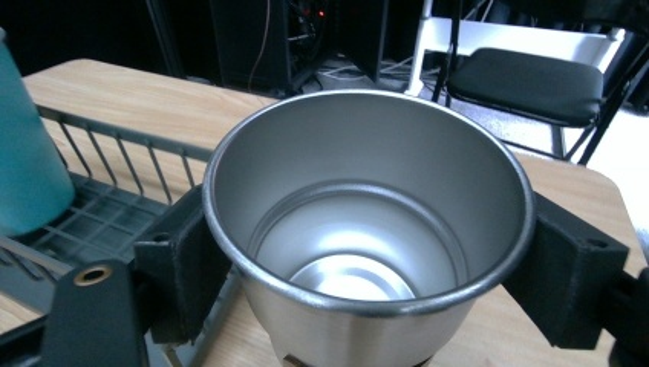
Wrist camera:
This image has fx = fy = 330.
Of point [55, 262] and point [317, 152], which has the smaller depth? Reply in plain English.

Out of point [55, 262] and point [317, 152], closest to the camera is point [317, 152].

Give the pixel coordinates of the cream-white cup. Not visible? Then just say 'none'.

none

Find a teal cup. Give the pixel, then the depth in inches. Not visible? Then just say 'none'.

[25, 161], 7.8 in

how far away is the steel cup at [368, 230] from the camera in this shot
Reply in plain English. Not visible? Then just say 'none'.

Measured from the camera, the steel cup at [368, 230] is 5.1 in away.

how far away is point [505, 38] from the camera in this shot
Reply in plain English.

From where the picture was taken, point [505, 38] is about 55.2 in away.

